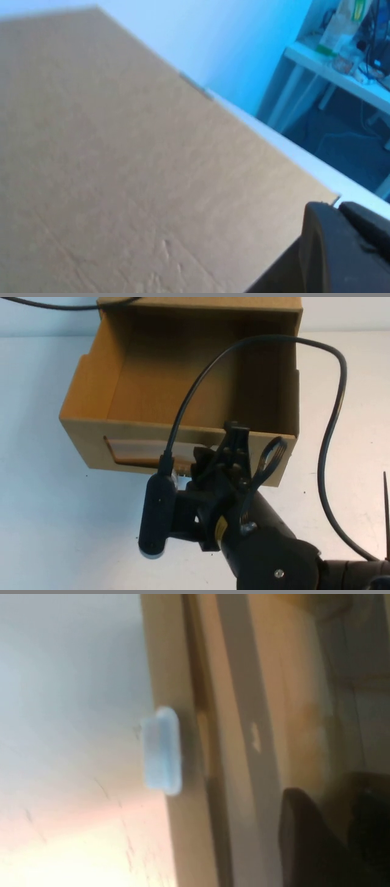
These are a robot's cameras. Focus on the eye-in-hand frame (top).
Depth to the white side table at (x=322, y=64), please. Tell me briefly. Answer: It's about 116.2 centimeters away.
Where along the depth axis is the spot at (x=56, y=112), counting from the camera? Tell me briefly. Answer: It's 34.7 centimeters away.
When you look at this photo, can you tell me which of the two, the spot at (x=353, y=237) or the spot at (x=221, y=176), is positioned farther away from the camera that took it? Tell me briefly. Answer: Probably the spot at (x=221, y=176).
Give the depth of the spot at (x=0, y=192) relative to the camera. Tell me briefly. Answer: Close to 27.5 centimeters.
